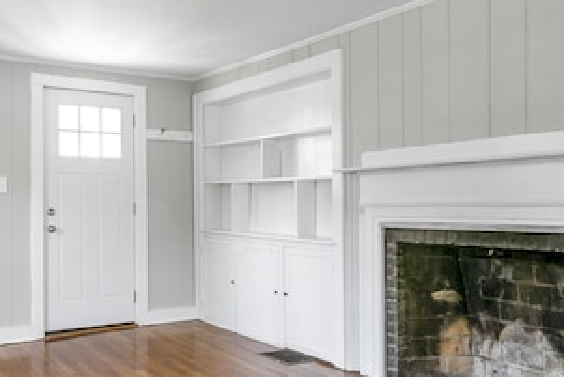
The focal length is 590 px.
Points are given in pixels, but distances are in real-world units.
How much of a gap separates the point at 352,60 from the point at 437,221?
1.29 metres

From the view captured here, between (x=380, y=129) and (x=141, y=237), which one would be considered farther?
(x=141, y=237)

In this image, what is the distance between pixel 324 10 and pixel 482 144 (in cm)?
132

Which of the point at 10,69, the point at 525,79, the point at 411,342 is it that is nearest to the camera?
the point at 525,79

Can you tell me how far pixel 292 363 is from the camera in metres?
4.25

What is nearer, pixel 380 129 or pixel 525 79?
pixel 525 79

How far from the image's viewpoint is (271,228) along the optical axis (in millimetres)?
5287

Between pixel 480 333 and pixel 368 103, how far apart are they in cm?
169

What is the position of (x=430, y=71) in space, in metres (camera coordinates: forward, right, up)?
(3.72, 0.86, 0.69)

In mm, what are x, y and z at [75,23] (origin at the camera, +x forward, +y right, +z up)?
(3938, -1400, 1114)

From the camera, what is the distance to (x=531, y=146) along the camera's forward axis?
320cm

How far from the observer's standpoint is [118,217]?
17.5 feet

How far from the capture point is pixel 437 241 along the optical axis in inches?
143

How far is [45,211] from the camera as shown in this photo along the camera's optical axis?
192 inches

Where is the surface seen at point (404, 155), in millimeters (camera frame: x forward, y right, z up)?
(3820, 737, 194)

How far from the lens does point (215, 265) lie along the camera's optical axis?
18.1 ft

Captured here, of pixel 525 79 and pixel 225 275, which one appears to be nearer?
pixel 525 79

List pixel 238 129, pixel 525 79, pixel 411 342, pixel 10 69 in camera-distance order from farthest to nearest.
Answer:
1. pixel 238 129
2. pixel 10 69
3. pixel 411 342
4. pixel 525 79

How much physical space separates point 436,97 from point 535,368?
1.73 meters

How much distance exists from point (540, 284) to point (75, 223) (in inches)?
143

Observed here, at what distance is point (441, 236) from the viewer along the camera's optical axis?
11.9ft

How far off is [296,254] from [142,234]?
161 cm

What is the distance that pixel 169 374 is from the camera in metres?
3.89
